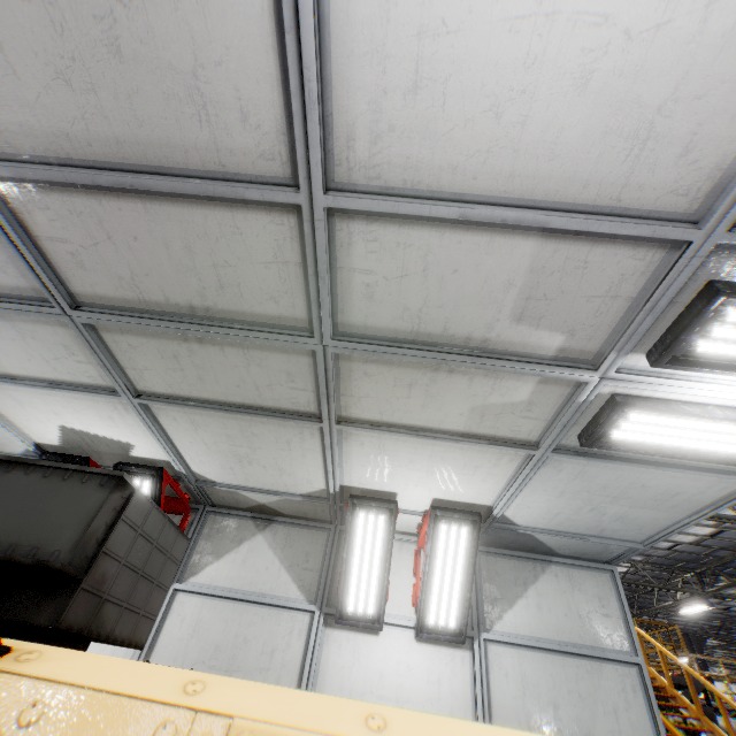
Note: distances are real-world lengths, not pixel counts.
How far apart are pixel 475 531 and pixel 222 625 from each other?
336 centimetres

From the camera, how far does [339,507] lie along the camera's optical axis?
4953 millimetres

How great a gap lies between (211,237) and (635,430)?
3.45 m

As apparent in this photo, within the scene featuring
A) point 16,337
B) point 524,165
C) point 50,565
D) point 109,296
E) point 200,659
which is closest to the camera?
point 50,565

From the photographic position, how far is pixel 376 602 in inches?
178

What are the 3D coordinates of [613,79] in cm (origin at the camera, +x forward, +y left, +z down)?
(148, -99, -116)

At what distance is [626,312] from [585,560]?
4679 millimetres

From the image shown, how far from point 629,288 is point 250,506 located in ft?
17.5

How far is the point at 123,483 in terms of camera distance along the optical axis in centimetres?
154

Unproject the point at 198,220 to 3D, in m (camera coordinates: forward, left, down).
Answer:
(2.17, 1.00, -0.87)

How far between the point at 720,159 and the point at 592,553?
5190 mm

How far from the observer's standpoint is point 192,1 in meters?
1.47

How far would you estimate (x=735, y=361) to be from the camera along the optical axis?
2.30 metres

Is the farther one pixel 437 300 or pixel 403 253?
pixel 437 300

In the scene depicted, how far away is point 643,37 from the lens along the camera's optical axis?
1381 millimetres

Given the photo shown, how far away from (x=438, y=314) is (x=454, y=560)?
3.41 m

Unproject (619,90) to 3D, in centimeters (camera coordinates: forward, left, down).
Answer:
(150, -102, -113)

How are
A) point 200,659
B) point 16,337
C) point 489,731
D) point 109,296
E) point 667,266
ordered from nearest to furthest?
point 489,731 < point 667,266 < point 109,296 < point 16,337 < point 200,659

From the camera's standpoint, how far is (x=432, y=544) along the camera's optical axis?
4.51m

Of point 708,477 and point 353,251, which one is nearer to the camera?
point 353,251

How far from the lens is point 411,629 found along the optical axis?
15.2 feet

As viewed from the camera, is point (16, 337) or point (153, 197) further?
point (16, 337)

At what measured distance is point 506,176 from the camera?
1787mm
